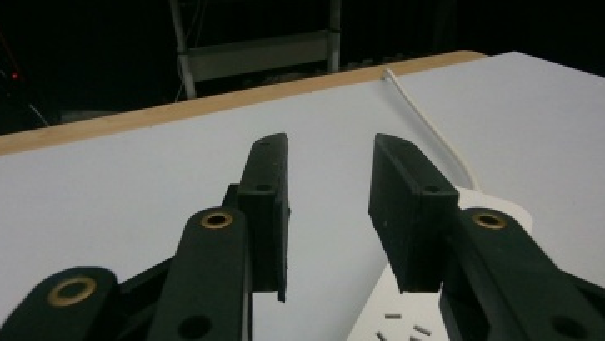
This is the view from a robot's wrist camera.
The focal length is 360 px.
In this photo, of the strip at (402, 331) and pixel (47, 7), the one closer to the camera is the strip at (402, 331).
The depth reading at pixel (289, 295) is 21.9 cm.
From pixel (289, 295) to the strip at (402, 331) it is 7.7 cm.
